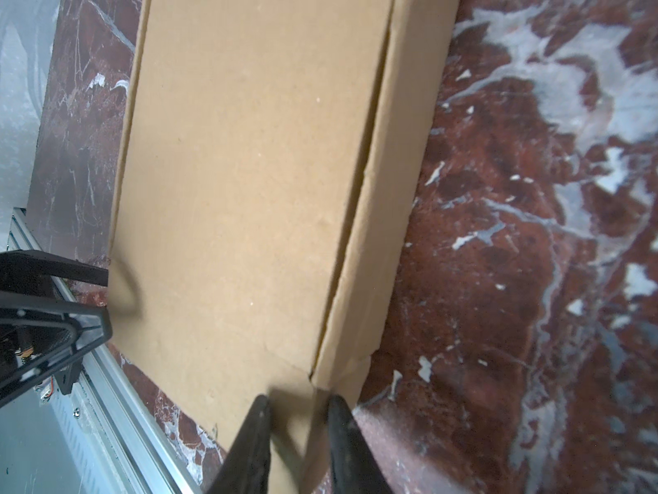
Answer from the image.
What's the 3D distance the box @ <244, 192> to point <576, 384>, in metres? 0.123 metres
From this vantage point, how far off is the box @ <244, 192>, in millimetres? 99 millimetres
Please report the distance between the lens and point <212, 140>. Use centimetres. 10.8 centimetres
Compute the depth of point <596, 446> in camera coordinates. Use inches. 3.7 inches
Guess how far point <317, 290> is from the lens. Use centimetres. 8.3 centimetres
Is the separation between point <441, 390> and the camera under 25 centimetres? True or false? true
